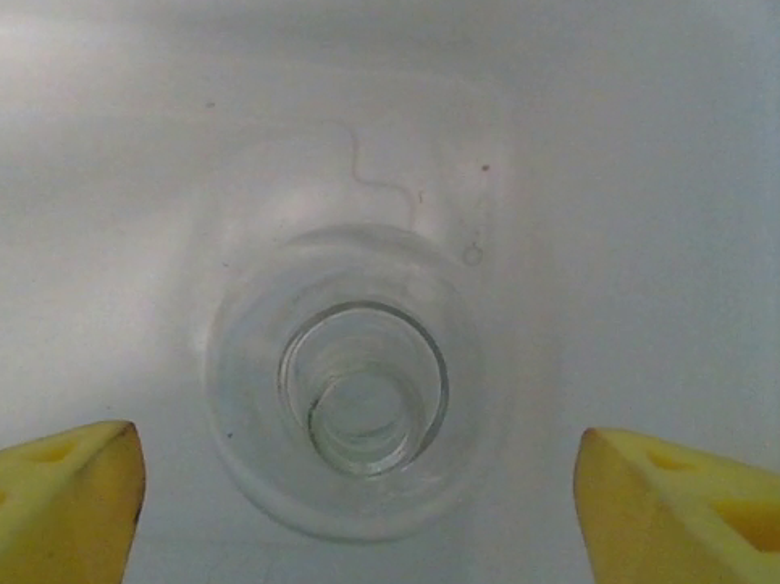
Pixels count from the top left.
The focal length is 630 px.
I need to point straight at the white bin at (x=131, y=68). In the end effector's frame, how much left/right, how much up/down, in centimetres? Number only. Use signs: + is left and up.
(7.6, 2.6)

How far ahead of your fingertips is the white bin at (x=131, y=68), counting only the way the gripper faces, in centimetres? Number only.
14.1

